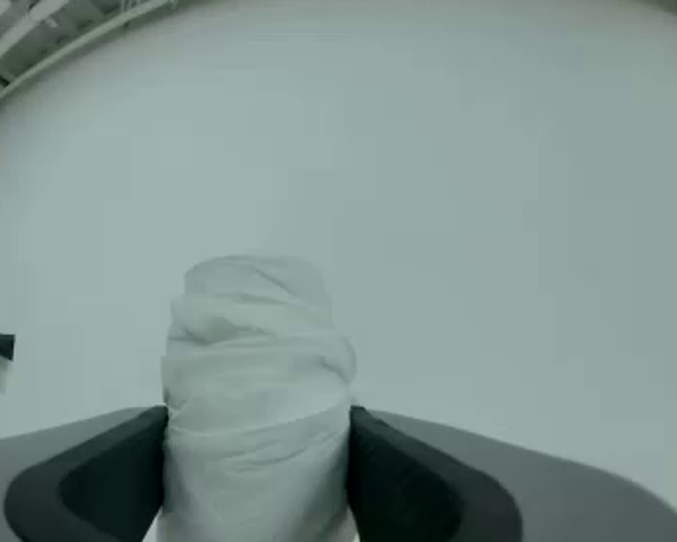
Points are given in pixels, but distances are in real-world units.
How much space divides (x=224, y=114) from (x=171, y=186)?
0.250 meters

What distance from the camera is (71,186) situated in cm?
72.3

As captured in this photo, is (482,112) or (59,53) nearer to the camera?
(482,112)

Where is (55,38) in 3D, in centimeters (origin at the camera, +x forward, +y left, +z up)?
(89.5, 149.4, 136.3)

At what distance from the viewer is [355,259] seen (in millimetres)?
585

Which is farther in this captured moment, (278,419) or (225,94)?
(225,94)

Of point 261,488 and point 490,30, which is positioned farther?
point 490,30

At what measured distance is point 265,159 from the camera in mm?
657

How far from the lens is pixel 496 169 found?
23.72 inches

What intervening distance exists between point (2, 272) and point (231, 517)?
1.400 metres

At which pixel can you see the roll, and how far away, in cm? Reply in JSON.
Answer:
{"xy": [251, 417], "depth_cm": 8.7}

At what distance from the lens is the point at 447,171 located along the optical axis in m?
0.611

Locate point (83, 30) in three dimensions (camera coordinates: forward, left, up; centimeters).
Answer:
(92.1, 127.7, 133.8)

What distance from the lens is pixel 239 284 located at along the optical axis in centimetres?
9.9

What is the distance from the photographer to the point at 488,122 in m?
0.628

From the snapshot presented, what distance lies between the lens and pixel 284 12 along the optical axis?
77.6 cm

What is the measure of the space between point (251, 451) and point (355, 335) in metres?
0.476

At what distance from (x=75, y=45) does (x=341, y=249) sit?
5.299 feet
